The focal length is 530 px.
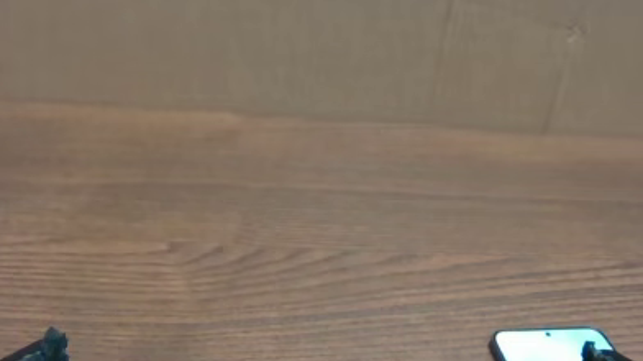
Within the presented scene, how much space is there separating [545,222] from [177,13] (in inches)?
16.77

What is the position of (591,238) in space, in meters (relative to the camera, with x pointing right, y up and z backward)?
(0.229, -0.049, -0.447)

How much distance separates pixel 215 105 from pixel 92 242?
0.27m

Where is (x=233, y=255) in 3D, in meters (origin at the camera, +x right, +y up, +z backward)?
(-0.065, -0.055, -0.395)

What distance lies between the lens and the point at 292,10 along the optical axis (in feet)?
1.89

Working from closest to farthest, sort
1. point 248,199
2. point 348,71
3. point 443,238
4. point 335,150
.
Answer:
point 443,238 → point 248,199 → point 335,150 → point 348,71

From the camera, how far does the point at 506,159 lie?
0.57 m

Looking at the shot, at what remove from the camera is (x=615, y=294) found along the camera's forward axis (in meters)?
0.39

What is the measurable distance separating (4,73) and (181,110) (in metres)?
0.20

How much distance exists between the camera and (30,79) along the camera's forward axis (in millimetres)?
604

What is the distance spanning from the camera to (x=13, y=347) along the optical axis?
1.004 ft

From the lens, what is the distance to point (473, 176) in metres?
0.53

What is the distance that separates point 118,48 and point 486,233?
0.43 metres

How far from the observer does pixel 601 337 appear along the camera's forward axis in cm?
33.5

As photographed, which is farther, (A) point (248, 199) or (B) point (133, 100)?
(B) point (133, 100)

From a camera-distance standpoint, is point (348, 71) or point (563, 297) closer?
point (563, 297)

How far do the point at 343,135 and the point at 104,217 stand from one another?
27.1cm

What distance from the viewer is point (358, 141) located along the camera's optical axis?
0.58 meters

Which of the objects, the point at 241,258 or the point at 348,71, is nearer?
the point at 241,258

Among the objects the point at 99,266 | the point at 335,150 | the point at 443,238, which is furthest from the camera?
the point at 335,150

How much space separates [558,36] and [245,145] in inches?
14.62

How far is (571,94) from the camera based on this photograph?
2.068 feet

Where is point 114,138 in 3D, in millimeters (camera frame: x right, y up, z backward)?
(-210, 43, -544)
